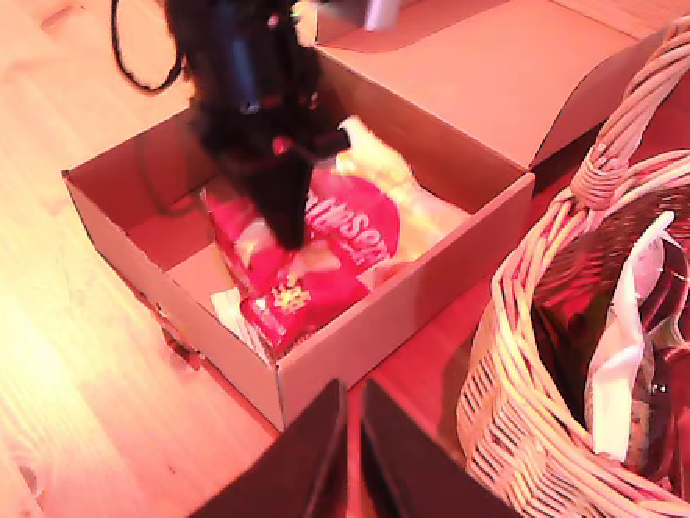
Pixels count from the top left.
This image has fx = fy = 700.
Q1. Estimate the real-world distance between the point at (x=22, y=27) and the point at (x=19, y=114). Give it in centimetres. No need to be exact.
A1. Estimated: 13 centimetres.

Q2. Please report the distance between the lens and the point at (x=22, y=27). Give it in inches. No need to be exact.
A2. The camera is 25 inches from the point at (x=22, y=27).

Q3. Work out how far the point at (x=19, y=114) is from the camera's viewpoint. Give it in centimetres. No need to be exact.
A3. Roughly 56 centimetres from the viewpoint.

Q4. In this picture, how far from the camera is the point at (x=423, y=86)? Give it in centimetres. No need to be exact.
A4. 48 centimetres from the camera.

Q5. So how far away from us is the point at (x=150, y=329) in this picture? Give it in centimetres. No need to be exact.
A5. Close to 42 centimetres.

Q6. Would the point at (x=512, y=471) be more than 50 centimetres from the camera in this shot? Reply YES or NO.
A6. NO.

